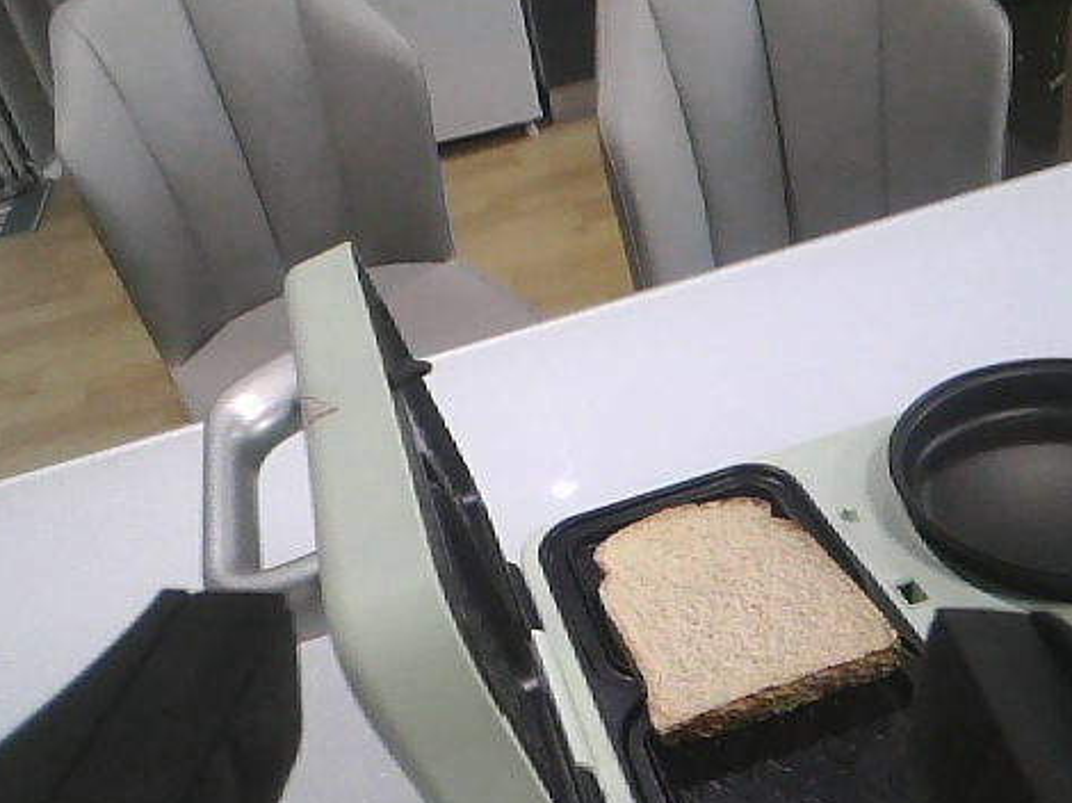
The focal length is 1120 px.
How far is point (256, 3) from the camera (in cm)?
152.1
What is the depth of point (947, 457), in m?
0.57
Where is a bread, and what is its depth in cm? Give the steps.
Position in the image: (740, 621)
Opposite edges: (625, 645), (840, 569)
Span in pixels = sqrt((840 - 625)^2 + (645 - 569)^2) = 228 px
Actual span: about 10.1 cm
Depth = focal length * actual span / span in pixels = 1120 * 10.1 / 228 = 49.6 cm
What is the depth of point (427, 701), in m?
0.27
